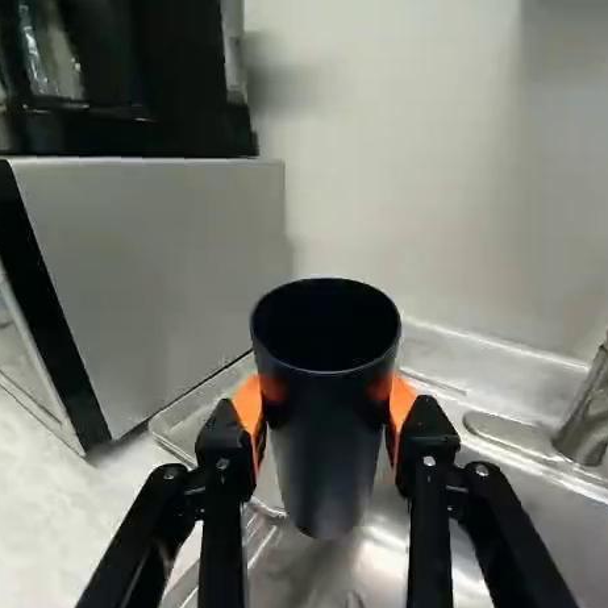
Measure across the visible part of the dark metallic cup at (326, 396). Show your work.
True size ≈ 14.5 cm
Edges: (326, 278), (326, 537)
Size in the image = 537 - 278 = 259 px
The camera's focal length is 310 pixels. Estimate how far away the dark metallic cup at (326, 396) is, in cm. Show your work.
Distance from the camera = focal length * true size / size in the image = 310 * 14.5 / 259 = 17.4 cm
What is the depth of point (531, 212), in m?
0.41
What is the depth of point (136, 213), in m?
0.31
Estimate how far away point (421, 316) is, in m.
0.54
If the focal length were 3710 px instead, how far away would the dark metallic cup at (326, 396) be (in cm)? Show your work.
Distance from the camera = focal length * true size / size in the image = 3710 * 14.5 / 259 = 207.7 cm
